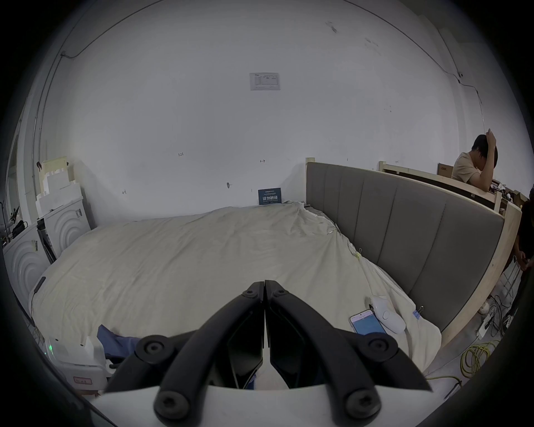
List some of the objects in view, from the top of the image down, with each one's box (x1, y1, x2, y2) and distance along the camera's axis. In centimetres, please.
1. white paper notice: [249, 73, 280, 90]; 90.6 cm
2. dark blue sign: [258, 188, 282, 205]; 122.2 cm
3. smartphone: [350, 309, 386, 335]; 27.3 cm

